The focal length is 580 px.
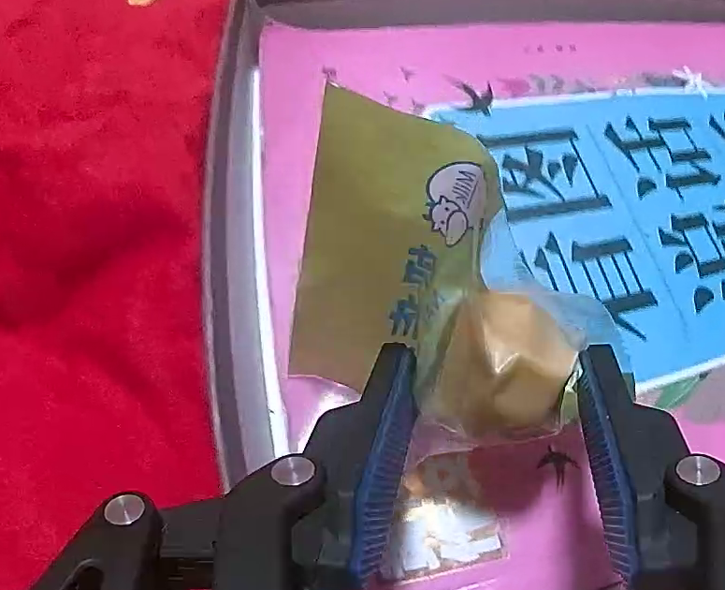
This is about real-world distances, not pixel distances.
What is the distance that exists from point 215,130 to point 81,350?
7.6 cm

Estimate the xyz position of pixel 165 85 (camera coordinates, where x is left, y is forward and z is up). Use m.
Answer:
(0.078, 0.200, 0.074)

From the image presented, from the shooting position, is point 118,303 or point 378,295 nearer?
point 378,295

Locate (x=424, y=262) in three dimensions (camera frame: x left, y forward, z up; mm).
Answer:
(-12, 110, 6)

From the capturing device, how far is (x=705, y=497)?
0.212 ft

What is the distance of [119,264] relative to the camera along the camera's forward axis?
0.168m

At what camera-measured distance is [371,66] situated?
0.207m

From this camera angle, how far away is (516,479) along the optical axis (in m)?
0.136

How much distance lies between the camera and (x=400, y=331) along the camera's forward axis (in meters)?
0.117

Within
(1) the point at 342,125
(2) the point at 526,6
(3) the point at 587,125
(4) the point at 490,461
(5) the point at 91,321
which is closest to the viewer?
(1) the point at 342,125

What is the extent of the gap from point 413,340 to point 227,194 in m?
0.073

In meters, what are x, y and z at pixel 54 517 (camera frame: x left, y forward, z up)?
(0.084, 0.129, -0.060)

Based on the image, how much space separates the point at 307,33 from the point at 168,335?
13.0cm

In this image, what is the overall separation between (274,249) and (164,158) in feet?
0.171

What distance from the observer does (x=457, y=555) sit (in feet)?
0.418

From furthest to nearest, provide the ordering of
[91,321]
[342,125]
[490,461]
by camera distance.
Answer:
[91,321] → [490,461] → [342,125]

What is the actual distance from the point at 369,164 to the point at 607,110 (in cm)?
13.9

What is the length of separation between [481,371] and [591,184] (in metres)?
0.105

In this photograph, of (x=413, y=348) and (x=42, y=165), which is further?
(x=42, y=165)

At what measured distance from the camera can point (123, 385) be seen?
0.151 meters

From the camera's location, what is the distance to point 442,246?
109mm

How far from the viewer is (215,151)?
0.153 m

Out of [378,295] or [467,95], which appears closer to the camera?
[378,295]
